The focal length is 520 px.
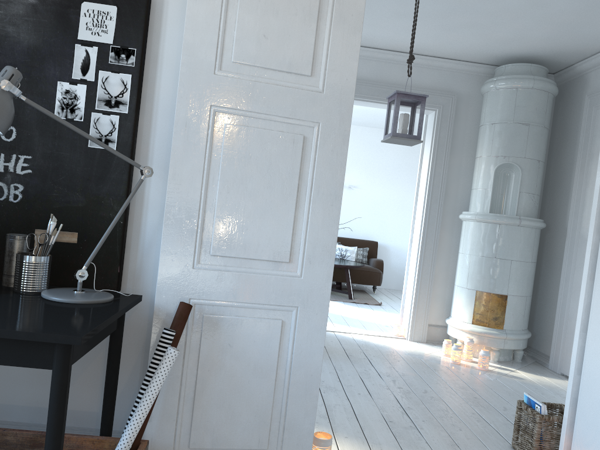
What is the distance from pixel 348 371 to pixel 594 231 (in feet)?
6.76

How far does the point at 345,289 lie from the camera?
8583 mm

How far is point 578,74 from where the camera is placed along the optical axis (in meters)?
4.87

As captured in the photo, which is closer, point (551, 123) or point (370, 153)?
point (551, 123)

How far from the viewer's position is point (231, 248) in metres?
1.95

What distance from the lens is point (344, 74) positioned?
201cm

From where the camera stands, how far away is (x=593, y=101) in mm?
4533

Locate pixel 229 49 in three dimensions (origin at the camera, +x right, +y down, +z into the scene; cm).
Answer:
(-26, -68, 191)

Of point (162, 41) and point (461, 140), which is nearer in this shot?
point (162, 41)

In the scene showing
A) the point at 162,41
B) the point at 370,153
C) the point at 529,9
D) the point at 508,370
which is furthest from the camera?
the point at 370,153

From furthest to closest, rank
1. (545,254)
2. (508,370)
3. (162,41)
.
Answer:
(545,254)
(508,370)
(162,41)

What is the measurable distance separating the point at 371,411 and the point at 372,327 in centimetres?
259

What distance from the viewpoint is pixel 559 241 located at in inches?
194

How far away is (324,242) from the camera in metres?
2.03

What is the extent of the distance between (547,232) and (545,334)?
3.26 feet

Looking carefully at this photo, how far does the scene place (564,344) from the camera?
180 inches

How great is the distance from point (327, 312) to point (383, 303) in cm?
565

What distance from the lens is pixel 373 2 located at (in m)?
3.98

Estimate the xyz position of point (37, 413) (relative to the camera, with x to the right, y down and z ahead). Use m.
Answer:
(-1.04, 0.71, 2.07)

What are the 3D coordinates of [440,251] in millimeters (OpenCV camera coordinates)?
(1427, 167, 5260)

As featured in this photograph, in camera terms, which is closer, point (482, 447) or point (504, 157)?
point (482, 447)

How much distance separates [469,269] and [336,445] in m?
2.73

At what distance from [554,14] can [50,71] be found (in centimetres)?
353
